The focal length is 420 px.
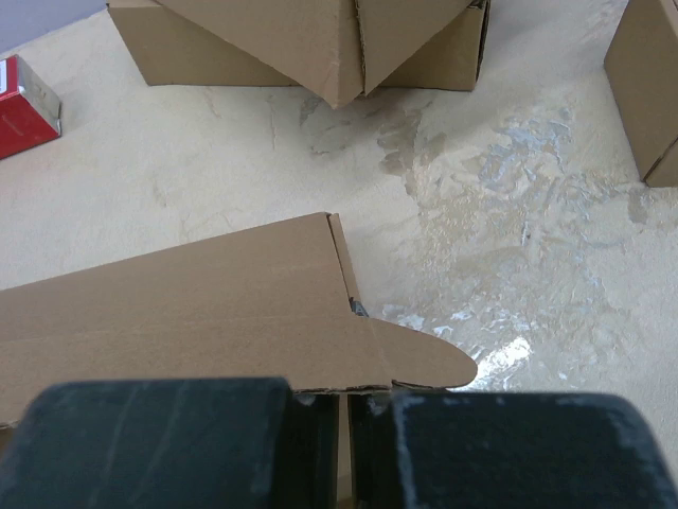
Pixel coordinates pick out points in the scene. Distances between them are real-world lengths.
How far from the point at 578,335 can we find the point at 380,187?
0.135m

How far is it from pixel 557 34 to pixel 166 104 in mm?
296

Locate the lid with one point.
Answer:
(190, 314)

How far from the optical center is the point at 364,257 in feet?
0.776

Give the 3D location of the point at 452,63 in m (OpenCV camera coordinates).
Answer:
(0.067, -0.126, 0.265)

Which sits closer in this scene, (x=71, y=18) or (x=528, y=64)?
(x=528, y=64)

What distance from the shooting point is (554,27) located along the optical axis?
0.300 meters

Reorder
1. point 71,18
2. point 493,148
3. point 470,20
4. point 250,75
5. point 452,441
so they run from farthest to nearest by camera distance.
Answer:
1. point 71,18
2. point 250,75
3. point 493,148
4. point 470,20
5. point 452,441

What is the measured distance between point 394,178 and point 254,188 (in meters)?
0.090

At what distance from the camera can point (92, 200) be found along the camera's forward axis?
0.288 m

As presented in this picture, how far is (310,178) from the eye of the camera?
0.268 metres

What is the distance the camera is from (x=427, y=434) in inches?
1.23

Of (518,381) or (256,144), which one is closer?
(518,381)

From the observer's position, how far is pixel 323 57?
18.8cm

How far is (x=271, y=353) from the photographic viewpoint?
8.1 cm

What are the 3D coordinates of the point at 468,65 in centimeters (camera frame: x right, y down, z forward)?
(7.7, -12.5, 26.4)

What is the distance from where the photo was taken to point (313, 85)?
0.206m

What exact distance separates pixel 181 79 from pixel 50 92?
0.110 metres
